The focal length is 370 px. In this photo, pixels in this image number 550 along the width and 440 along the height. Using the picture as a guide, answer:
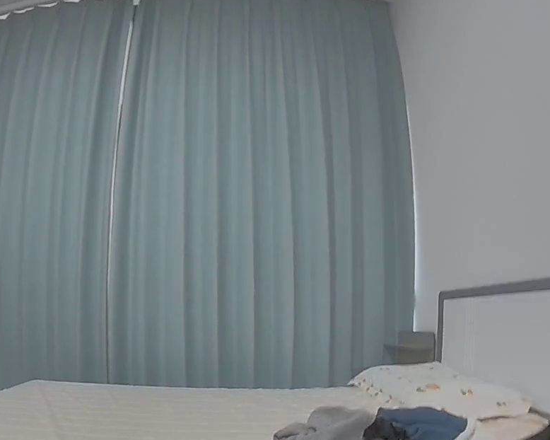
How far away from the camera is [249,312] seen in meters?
1.871

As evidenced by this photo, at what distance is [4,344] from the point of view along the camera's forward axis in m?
1.667

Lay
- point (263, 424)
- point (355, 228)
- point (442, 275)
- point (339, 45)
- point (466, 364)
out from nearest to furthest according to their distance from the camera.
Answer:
point (263, 424), point (466, 364), point (442, 275), point (355, 228), point (339, 45)

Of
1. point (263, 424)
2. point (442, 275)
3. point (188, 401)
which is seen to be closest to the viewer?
point (263, 424)

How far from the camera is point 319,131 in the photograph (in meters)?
2.197

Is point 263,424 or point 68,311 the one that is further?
point 68,311

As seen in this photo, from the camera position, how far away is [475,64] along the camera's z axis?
5.203 feet

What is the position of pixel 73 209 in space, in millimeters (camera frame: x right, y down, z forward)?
(-1112, -111, 1909)

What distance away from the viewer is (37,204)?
1898 millimetres

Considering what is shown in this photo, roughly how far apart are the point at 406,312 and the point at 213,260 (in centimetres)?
112.6

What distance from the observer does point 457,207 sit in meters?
1.693

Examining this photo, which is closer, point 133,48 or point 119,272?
point 119,272

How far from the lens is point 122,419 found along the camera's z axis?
906 mm

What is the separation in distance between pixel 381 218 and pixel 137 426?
1.712 metres

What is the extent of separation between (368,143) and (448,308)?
1075 mm

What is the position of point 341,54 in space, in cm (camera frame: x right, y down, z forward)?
(42.7, -107.2, 237.0)

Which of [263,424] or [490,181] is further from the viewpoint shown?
[490,181]

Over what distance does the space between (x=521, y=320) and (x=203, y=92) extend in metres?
1.961

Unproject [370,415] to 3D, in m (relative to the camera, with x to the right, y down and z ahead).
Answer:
(0.212, 0.398, 0.685)

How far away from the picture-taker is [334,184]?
212.6 cm

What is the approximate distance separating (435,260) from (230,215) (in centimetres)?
110.5

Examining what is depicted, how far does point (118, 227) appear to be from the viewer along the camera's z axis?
1909 millimetres

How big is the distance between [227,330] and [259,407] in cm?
71.4
